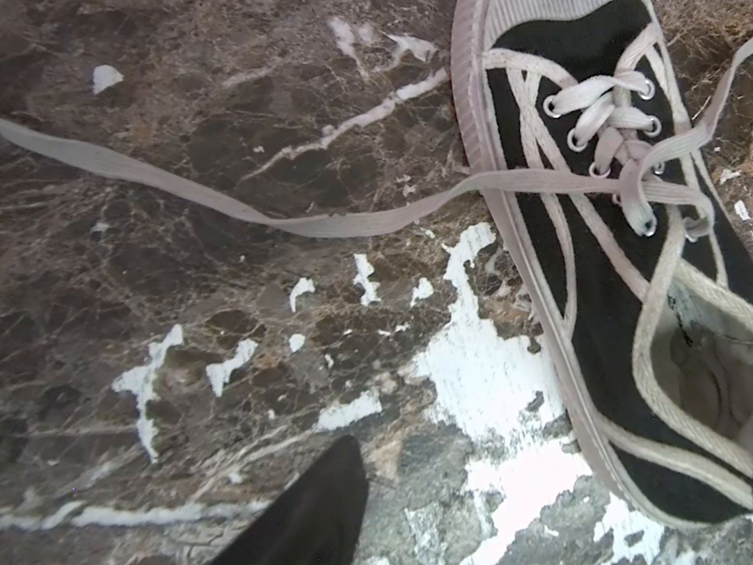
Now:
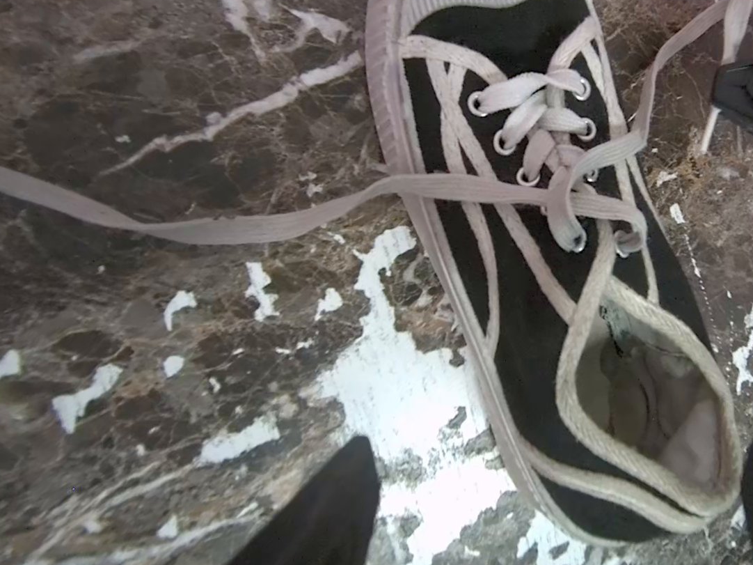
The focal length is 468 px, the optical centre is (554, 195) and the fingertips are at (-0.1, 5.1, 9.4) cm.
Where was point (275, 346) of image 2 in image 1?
[378, 328]
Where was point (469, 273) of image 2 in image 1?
[548, 259]
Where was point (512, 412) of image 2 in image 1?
[589, 388]
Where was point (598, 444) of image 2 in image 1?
[674, 419]
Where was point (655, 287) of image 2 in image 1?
[723, 271]
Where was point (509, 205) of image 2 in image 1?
[583, 194]
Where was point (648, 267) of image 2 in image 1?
[716, 251]
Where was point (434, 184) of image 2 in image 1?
[515, 179]
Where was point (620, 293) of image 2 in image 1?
[690, 276]
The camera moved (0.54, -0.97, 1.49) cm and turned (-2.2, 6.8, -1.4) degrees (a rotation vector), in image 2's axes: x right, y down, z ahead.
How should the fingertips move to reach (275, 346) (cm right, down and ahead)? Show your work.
Match in image 1: (378, 328)
Lens distortion: small
With the camera's turn undone = (378, 328) rotated by (2.2, -6.8, 1.4) degrees = (310, 310)
Parallax in y = 310 - 346 = -36 px
Pixels from centre = 310 - 195 = 115 px
Depth = (focal length * move down - pixels from centre * move ahead) / parallax = (468 * (-0.97) - 115 * 1.49) / (-36) = (-453.96 - 171.35) / (-36) = -625.31 / (-36) = 17.4 cm
Right of the camera: about -10.3 cm
Down from the camera: about 5.3 cm
Offset = (right, down, depth) - fingertips = (-10.3, 5.3, 17.4) - (-0.1, 5.1, 9.4) = (-10.2, 0.2, 8.0) cm
Between the fingers? no
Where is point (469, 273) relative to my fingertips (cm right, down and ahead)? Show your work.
Match in image 1: (548, 259)
Lens distortion: small
With the camera's turn undone = (548, 259) rotated by (2.2, -6.8, 1.4) degrees = (491, 240)
Parallax in y = 240 - 273 = -33 px
Pixels from centre = 240 - 195 = 45 px
Depth = (focal length * move down - pixels from centre * move ahead) / parallax = (468 * (-0.97) - 45 * 1.49) / (-33) = (-453.96 - 67.05) / (-33) = -521.01 / (-33) = 15.8 cm
Right of the camera = (x - centre x) * depth / focal length = (469 - 554) * 15.8 / 468 = -2.9 cm
Down from the camera = (y - centre y) * depth / focal length = (273 - 195) * 15.8 / 468 = 2.6 cm
Offset = (right, down, depth) - fingertips = (-2.9, 2.6, 15.8) - (-0.1, 5.1, 9.4) = (-2.8, -2.5, 6.4) cm
Between the fingers? no
